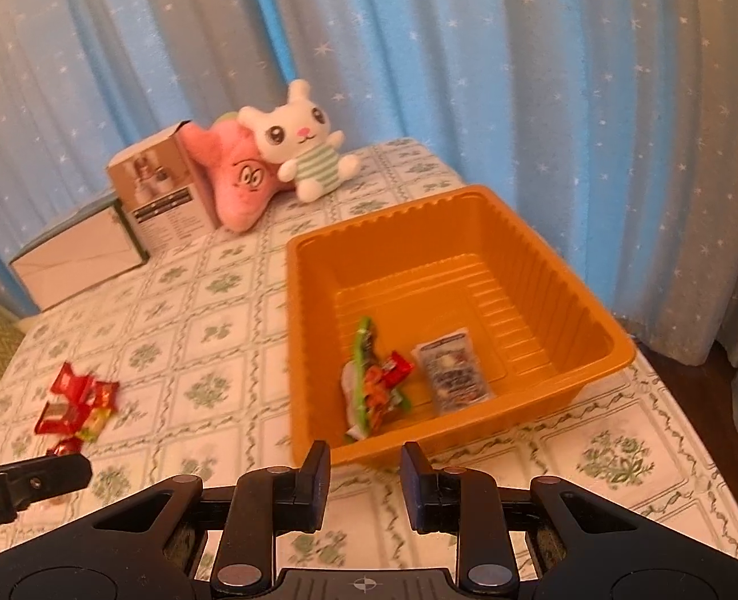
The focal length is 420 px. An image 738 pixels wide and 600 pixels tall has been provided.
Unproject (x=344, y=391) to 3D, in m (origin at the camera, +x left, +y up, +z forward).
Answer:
(0.017, -0.066, 0.306)

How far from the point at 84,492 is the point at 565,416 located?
1.428 ft

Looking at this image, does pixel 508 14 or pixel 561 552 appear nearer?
pixel 561 552

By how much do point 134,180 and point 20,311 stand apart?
1.16 meters

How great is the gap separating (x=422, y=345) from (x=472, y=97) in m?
0.68

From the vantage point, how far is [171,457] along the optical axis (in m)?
0.34

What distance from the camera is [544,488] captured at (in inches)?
3.14

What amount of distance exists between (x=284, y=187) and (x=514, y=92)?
511mm

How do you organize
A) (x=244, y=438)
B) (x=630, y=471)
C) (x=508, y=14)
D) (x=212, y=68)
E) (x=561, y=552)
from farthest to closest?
(x=212, y=68), (x=508, y=14), (x=244, y=438), (x=630, y=471), (x=561, y=552)

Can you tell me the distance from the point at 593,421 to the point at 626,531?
24.1 cm

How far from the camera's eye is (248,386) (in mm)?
381

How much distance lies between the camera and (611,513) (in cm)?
6.6

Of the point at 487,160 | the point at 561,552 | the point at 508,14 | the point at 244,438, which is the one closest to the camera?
the point at 561,552

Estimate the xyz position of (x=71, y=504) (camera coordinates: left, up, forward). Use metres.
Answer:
(0.295, -0.192, 0.311)

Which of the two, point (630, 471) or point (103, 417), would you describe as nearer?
point (630, 471)

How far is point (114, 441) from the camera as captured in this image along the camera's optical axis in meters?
0.36

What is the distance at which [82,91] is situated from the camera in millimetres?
785

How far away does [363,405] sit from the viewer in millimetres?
275

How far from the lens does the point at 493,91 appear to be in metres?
0.80

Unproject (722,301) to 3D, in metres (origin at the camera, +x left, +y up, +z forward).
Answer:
(-0.984, 0.033, 0.895)

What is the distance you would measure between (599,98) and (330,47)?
56.1cm

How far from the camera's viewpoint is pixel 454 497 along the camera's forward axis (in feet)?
0.29

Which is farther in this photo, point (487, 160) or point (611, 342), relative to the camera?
point (487, 160)
